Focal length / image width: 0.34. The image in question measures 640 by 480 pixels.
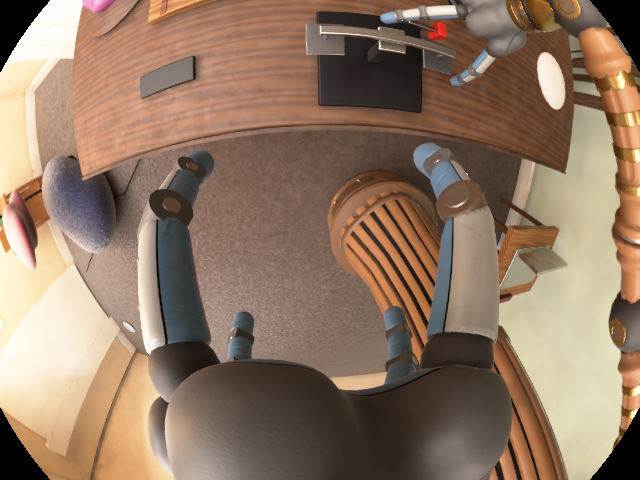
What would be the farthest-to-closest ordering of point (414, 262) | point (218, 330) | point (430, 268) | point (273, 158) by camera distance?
point (218, 330) > point (273, 158) > point (414, 262) > point (430, 268)

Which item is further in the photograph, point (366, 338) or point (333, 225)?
point (366, 338)

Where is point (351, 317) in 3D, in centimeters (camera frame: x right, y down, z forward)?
(27.8, 68.4, 182.4)

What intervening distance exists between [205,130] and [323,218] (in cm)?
98.9

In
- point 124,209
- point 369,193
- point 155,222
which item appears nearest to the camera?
point 155,222

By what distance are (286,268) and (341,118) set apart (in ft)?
4.086

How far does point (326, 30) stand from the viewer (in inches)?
7.78

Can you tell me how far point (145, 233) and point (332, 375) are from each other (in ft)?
9.831

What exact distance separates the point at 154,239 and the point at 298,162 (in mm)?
1174

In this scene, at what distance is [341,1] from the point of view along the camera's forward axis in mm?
249

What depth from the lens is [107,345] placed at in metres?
1.740

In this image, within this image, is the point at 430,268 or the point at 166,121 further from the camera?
the point at 430,268

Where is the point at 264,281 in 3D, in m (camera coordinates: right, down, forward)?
(-0.417, 0.312, 1.579)

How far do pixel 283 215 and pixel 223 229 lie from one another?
1.395 feet

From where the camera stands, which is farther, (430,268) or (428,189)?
(428,189)

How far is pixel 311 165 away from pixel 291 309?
1168 mm

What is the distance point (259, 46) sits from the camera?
0.993 ft

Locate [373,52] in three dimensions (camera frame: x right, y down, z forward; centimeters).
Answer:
(9.4, -33.0, 27.4)

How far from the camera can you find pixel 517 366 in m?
0.332

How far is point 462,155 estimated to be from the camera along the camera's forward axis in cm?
112.0

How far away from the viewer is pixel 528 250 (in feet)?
2.609

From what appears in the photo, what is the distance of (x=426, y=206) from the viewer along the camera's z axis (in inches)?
39.49

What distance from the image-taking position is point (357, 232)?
99.5 cm
